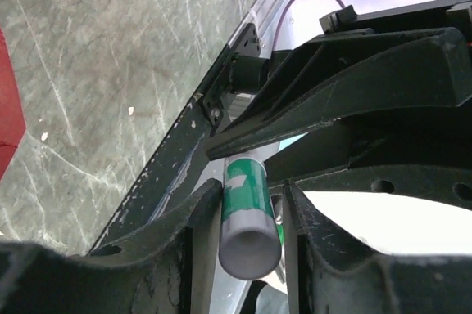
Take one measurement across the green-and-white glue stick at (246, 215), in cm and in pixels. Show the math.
True size ≈ 1.8 cm
Edge pixels: (221, 215), (274, 215)
Size in pixels = 274 − 221 = 53 px
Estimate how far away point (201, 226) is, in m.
0.093
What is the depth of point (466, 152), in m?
0.130
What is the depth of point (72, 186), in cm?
35.5
